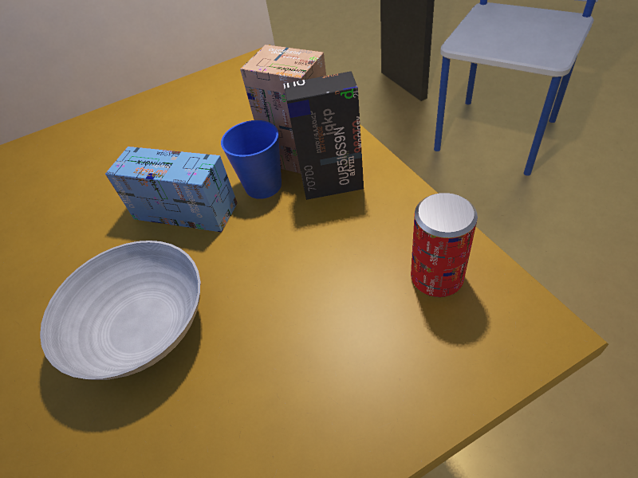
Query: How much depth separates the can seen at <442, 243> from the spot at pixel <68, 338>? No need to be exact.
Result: 7 centimetres
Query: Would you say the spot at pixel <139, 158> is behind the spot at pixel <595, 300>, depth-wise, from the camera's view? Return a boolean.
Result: False
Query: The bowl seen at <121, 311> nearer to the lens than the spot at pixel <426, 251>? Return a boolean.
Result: False
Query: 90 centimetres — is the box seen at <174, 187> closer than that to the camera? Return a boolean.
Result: True
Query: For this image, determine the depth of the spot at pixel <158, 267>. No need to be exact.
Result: 61 centimetres
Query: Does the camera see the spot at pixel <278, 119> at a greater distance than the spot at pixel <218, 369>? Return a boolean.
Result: True
